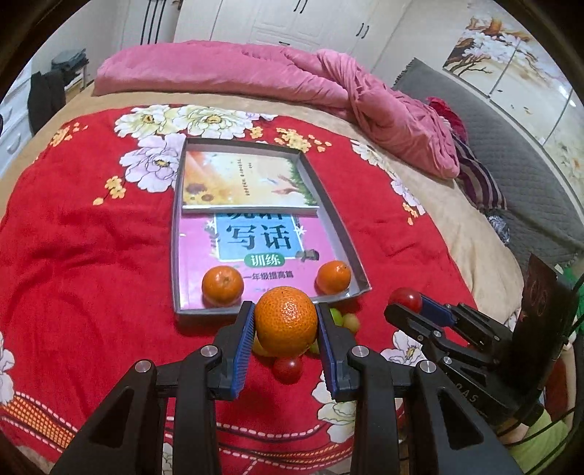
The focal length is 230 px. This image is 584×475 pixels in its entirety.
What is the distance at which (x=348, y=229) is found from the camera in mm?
355

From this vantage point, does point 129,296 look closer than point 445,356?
No

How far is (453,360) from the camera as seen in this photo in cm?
10.4

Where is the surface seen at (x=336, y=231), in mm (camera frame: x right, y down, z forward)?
(73, -28, 328)

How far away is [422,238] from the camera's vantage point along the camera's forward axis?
413 mm

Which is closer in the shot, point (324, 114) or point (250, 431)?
point (250, 431)

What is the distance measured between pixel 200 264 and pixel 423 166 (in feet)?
2.748

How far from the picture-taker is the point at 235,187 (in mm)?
317

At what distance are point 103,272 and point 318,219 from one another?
0.312 m

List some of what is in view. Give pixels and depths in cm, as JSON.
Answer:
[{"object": "rumpled pink duvet", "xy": [329, 84], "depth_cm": 65.6}, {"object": "grey tray", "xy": [345, 238], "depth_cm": 31.2}]

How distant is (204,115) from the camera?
1.357ft

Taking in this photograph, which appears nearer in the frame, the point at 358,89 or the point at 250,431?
the point at 250,431

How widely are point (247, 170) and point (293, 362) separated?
29.4 cm

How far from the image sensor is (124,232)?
0.730ft

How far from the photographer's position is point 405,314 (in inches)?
6.04

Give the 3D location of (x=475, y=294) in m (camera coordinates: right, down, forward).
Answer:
(0.436, 0.102, 0.383)

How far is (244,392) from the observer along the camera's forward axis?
0.184 meters

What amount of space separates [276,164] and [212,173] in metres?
0.123
